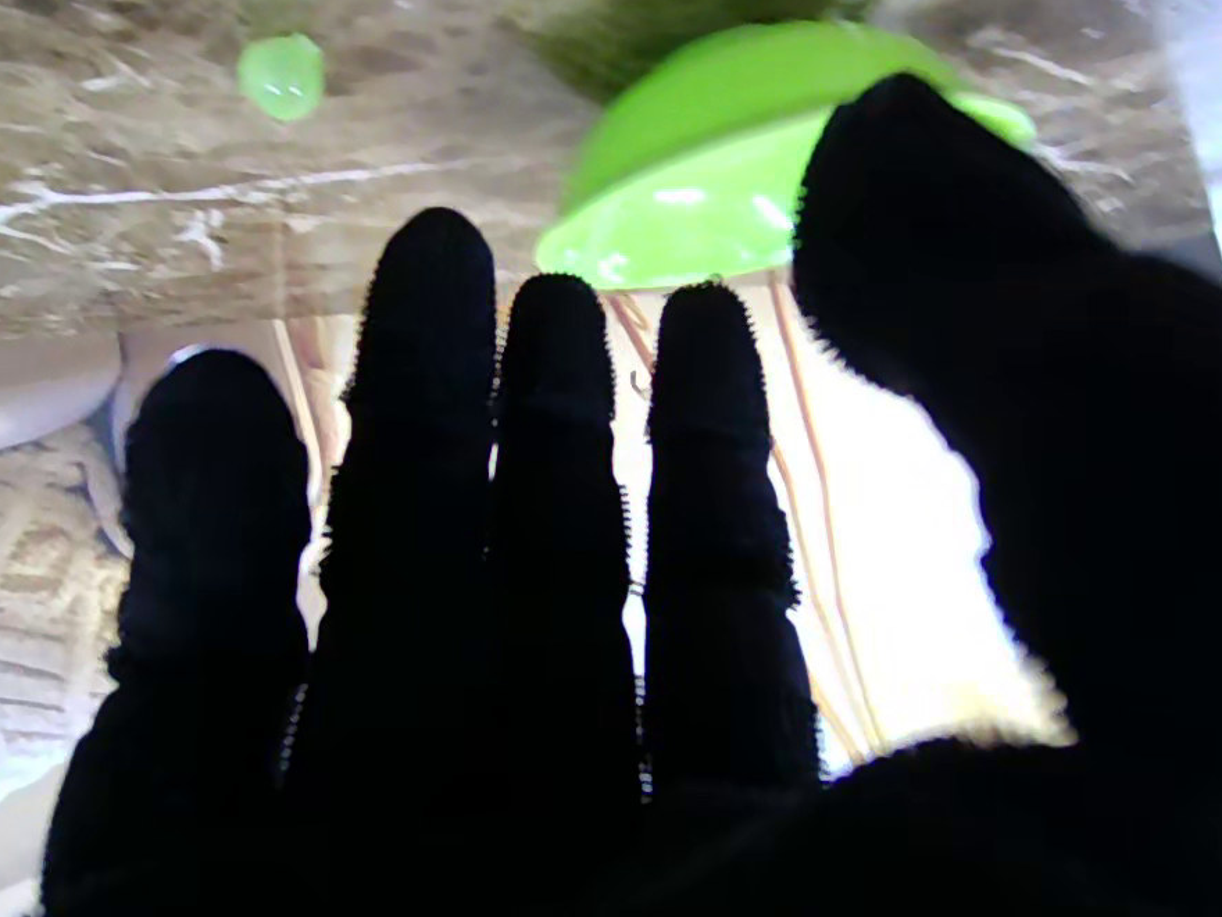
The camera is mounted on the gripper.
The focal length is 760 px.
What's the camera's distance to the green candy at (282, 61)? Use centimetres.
around 18.9 cm
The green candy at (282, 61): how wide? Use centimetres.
around 2.1 cm
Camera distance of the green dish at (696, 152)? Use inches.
around 7.5 in
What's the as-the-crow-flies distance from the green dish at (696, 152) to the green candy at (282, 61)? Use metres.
around 0.106 m
